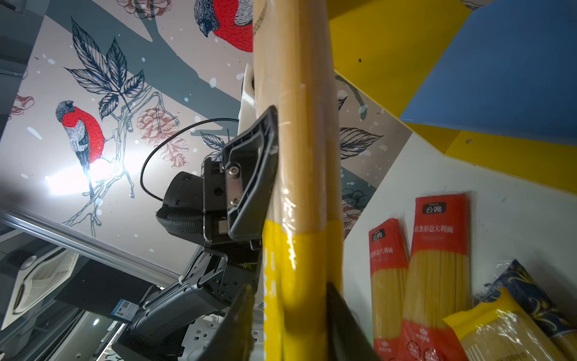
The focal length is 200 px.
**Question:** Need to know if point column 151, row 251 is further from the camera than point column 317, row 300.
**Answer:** Yes

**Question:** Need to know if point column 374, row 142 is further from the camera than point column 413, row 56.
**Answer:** Yes

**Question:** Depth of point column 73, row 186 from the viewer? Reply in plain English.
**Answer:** The image puts point column 73, row 186 at a depth of 0.567 metres.

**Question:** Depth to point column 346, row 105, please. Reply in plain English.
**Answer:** Point column 346, row 105 sits 0.604 metres from the camera.

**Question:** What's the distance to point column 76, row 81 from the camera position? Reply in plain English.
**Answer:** The camera depth at point column 76, row 81 is 0.518 metres.

